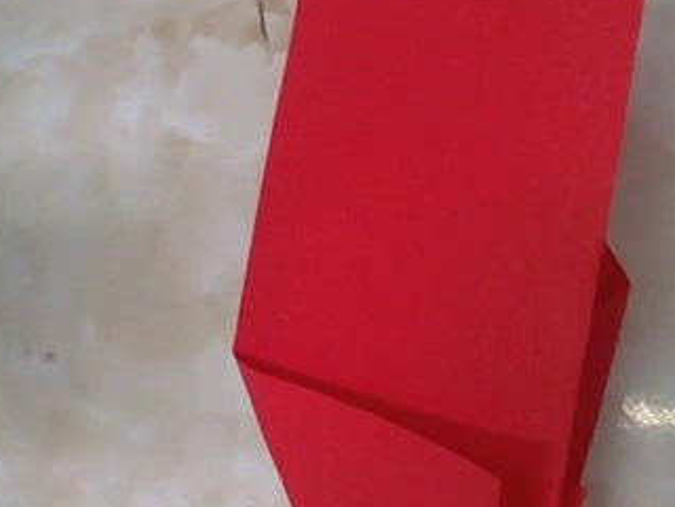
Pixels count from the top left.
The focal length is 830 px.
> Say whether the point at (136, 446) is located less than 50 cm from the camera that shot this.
Yes
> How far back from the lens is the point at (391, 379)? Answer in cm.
17.4 cm
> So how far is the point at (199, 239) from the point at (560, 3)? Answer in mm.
110 mm
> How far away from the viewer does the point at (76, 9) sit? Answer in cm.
26.2 cm
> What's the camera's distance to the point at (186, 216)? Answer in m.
0.226 m
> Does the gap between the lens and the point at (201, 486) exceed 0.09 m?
Yes
